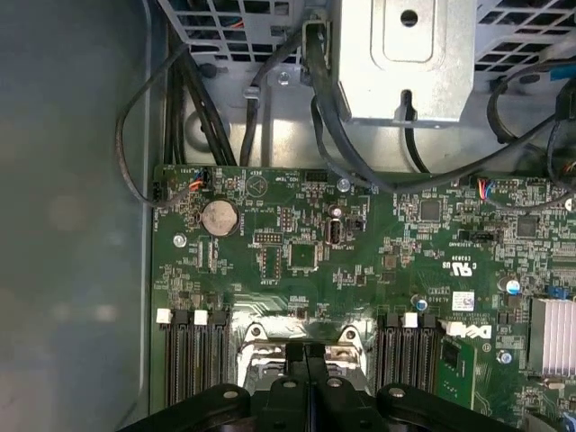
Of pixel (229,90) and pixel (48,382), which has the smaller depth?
pixel (48,382)
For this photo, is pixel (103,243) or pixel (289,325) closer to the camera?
pixel (103,243)
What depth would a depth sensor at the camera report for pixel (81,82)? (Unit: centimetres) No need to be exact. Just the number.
14
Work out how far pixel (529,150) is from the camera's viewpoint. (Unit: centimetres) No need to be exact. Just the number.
21
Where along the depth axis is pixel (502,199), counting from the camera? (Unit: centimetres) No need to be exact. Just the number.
21
